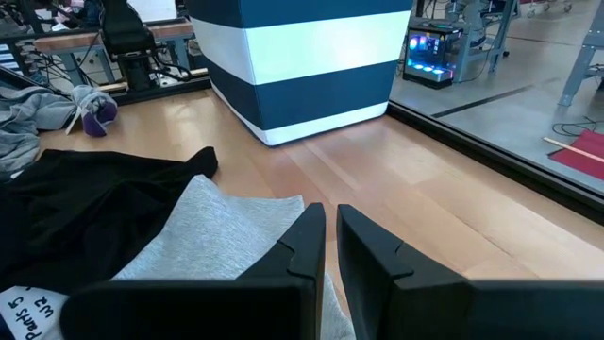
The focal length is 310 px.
<question>What's the remaining forward stroke to the light grey cloth @ [218, 237]? I need it in centimeters. A rough figure will do. Number only.</question>
<answer>11</answer>
<question>How far should the hand move laterally to line up with the light grey cloth @ [218, 237]? I need it in centimeters. A rough figure will do. Number only. Count right as positive.</question>
<answer>-8</answer>
